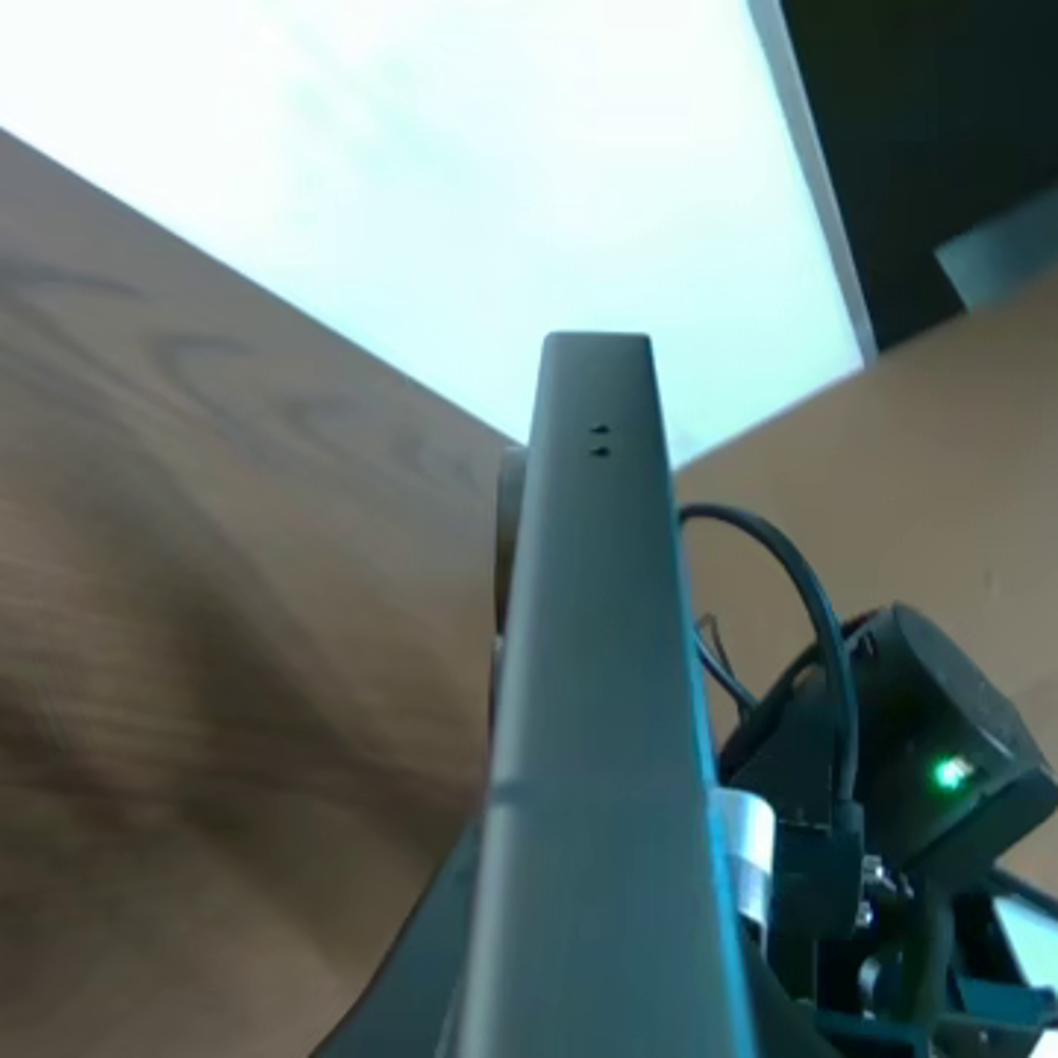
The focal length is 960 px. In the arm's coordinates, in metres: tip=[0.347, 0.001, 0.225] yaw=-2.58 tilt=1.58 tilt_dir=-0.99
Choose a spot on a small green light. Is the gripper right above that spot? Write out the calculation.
Small green light: pixel (953, 774)
Spot straight below the gripper: left of the picture
Offset right in the picture ≈ 0.118 m
Offset up in the picture ≈ 0.118 m
Picture right, in the arm's axes = (cos(yaw), sin(yaw)) = (cos(-2.58), sin(-2.58)) = (-0.846, -0.533)
Picture up, in the arm's axes = (-sin(yaw), cos(yaw)) = (0.533, -0.846)
Move = offset right × picture right + offset up × picture up = 0.118 × (-0.846, -0.533) + 0.118 × (0.533, -0.846) = (-0.037, -0.163) m
Goal = tip + move = (0.347, 0.001) + (-0.037, -0.163) = (0.310, -0.162) m
Length of the move = √((-0.037)² + (-0.163)²) = 0.167 m
Lined up (within 0.02 m)? 0.167 ≥ 0.02, so no
